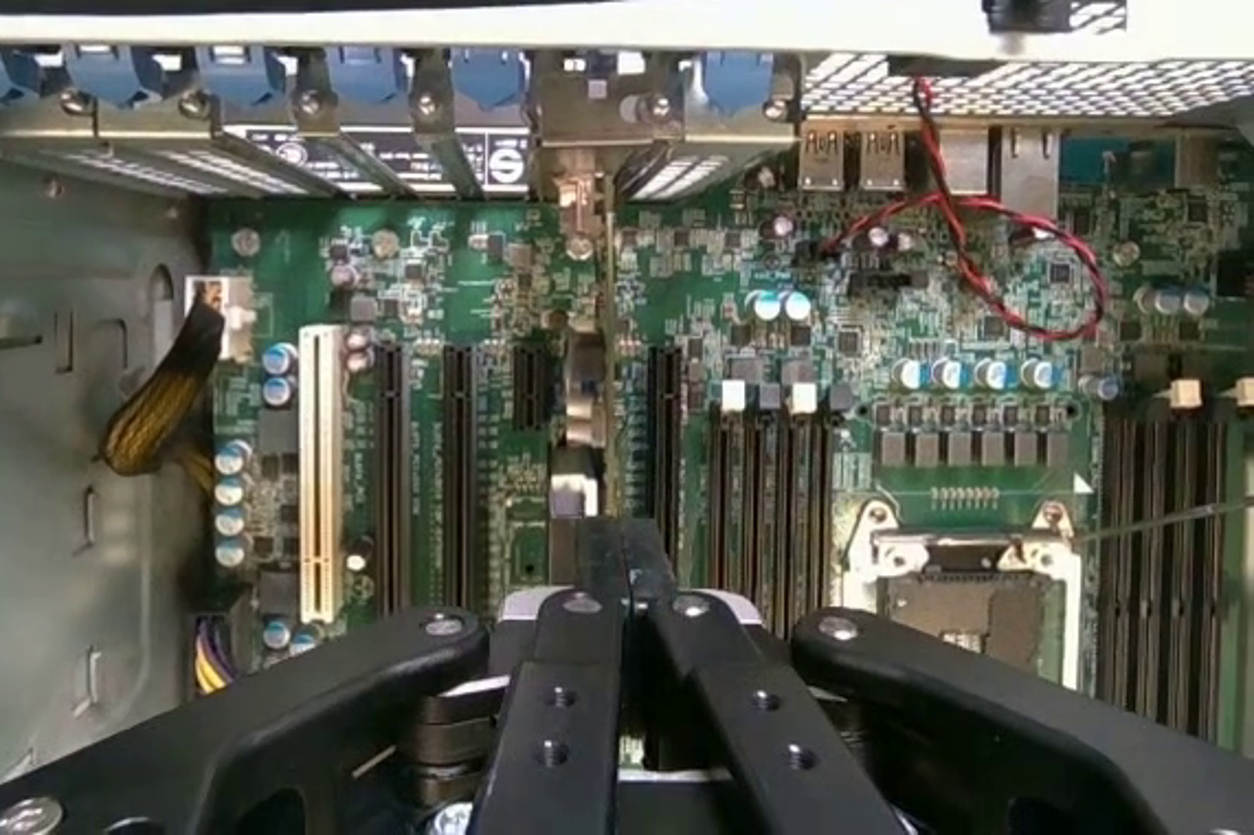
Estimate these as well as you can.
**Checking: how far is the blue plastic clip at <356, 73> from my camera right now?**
13.7 cm

